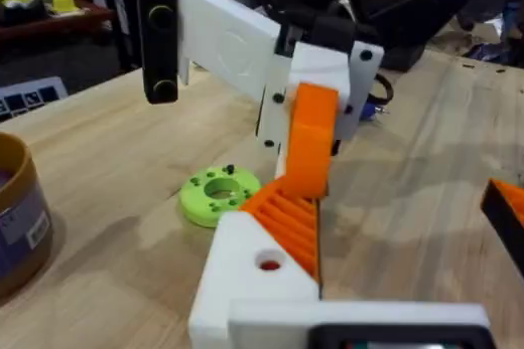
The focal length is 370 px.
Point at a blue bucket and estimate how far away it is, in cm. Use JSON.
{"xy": [14, 223], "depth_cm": 28.5}
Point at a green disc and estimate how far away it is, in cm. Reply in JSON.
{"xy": [220, 194], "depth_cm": 42.4}
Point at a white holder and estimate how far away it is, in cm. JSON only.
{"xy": [334, 72], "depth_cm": 19.4}
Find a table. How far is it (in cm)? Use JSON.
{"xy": [429, 159], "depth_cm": 52.1}
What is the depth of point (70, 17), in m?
1.324
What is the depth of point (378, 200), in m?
0.441
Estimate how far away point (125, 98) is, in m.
0.608
